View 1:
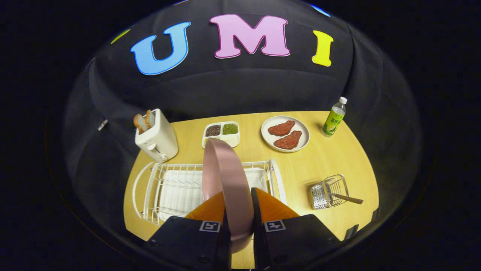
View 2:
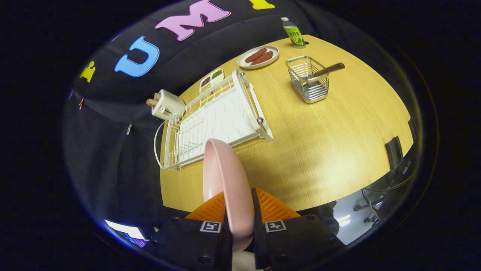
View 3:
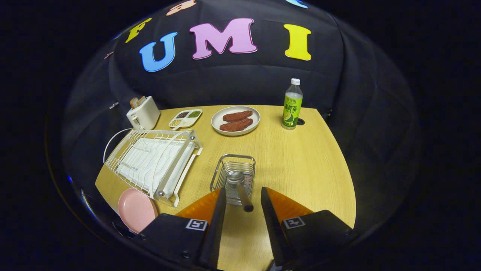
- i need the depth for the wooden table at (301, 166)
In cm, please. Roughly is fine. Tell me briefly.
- Approximately 32 centimetres.
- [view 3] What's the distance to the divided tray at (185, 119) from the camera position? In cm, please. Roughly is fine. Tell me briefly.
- About 55 centimetres from the camera.
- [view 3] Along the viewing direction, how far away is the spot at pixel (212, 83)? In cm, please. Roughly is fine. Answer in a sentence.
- Its depth is about 63 centimetres.
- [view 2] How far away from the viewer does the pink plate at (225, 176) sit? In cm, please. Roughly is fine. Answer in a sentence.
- I'd say 10 centimetres.
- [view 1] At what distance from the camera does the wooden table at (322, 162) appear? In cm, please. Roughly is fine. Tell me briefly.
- 39 centimetres or so.
